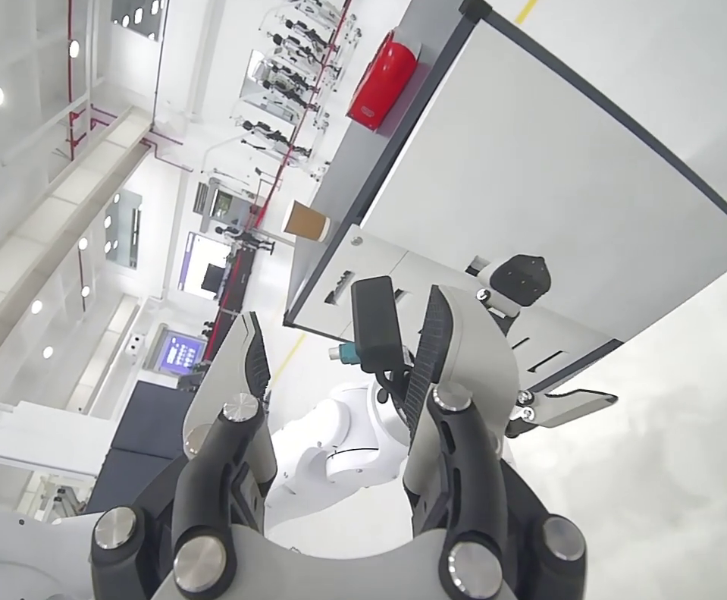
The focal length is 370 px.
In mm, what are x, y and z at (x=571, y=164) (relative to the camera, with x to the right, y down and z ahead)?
(326, -207, 586)

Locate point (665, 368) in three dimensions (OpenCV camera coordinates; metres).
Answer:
(0.327, 0.076, 0.412)

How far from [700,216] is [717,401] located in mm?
461

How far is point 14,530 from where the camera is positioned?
0.984 feet

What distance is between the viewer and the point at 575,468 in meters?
0.45

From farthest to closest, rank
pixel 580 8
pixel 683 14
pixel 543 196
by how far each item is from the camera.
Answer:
pixel 580 8 → pixel 683 14 → pixel 543 196

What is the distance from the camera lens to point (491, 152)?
572 millimetres

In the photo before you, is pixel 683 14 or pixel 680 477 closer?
pixel 680 477

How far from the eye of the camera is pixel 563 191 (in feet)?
2.02

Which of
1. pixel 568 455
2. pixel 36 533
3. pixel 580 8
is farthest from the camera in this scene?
pixel 580 8

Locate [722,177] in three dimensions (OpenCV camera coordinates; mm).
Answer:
(893, -299, 913)

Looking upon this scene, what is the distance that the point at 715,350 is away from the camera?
0.38 meters

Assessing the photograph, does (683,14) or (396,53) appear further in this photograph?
(683,14)

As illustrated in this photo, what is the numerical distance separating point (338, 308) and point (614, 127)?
602 mm

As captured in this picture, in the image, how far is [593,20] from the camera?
1.41 meters

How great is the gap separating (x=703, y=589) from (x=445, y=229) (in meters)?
0.53

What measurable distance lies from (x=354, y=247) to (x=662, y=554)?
0.58m

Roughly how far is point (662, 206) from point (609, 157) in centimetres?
15.9

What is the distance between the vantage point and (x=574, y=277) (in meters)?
0.75

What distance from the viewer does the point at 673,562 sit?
0.34 metres

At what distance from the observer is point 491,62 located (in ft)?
1.61

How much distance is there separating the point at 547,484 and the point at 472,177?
1.454 ft

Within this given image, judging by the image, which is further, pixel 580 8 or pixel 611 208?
pixel 580 8
